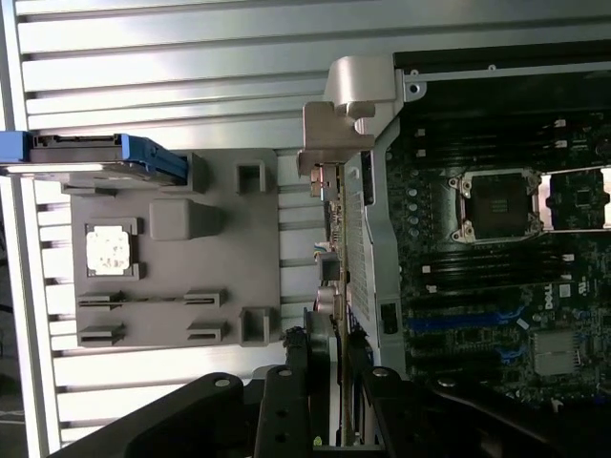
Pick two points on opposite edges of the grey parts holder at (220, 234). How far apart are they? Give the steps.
True span ≈ 21.5 cm
Opposite edges: (73, 248), (278, 248)
Span in the image = 278 - 73 = 205 px
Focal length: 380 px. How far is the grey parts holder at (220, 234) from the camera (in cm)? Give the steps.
Depth = focal length × true span / span in the image = 380 × 21.5 / 205 = 39.9 cm
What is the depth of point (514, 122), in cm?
38.4
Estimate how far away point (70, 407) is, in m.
0.411
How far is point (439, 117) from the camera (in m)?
0.371
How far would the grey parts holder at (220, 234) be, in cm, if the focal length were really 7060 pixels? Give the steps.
Depth = focal length × true span / span in the image = 7060 × 21.5 / 205 = 740.4 cm
